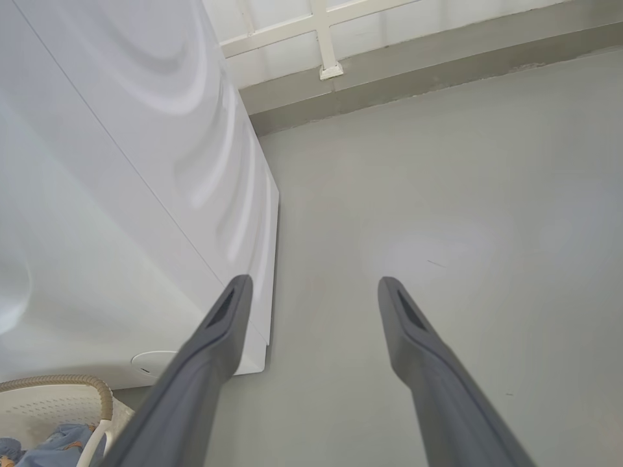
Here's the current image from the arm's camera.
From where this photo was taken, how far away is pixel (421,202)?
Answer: 23.9 inches
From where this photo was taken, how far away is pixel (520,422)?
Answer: 13.4 inches
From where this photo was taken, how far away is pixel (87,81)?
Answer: 8.8 inches
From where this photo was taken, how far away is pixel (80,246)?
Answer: 9.9 inches
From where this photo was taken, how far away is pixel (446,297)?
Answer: 18.3 inches
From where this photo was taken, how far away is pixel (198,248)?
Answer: 13.2 inches
